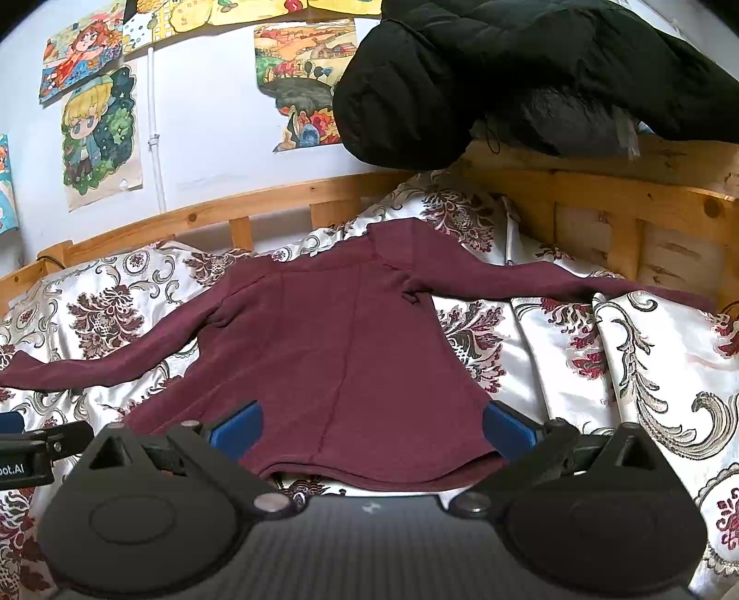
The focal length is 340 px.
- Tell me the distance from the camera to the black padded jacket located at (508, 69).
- 329 millimetres.
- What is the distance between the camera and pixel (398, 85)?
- 445 millimetres.
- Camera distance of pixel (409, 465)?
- 229 millimetres.
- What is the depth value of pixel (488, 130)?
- 515 millimetres.
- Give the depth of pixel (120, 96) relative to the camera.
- 546 millimetres.
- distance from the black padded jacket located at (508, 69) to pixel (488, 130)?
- 188 millimetres.
